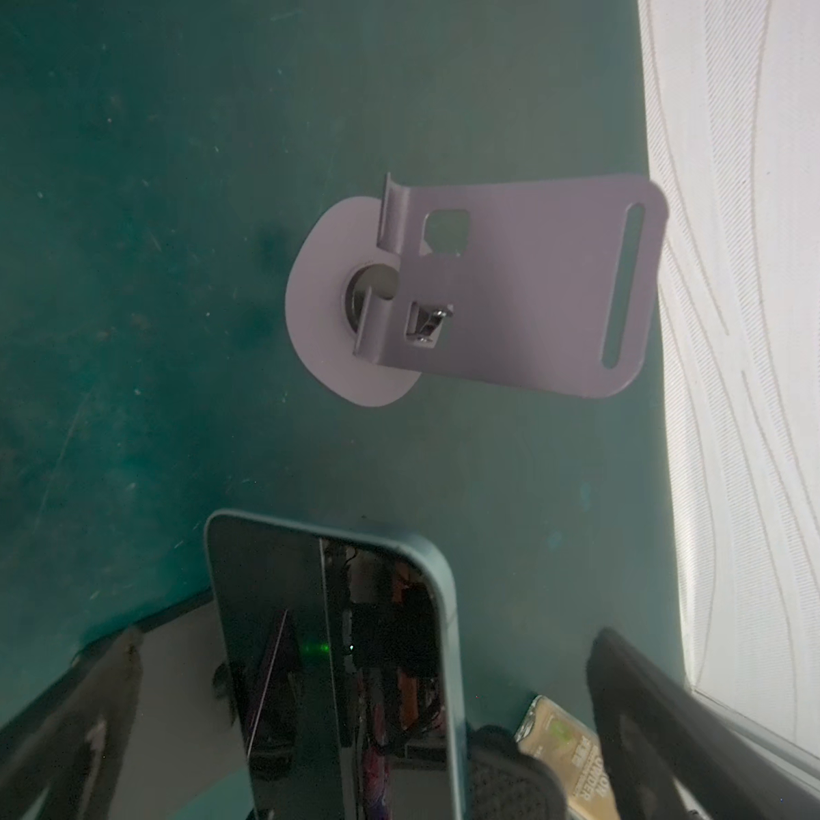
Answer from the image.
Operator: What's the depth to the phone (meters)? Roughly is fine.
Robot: 0.11 m
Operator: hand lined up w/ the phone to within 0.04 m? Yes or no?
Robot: yes
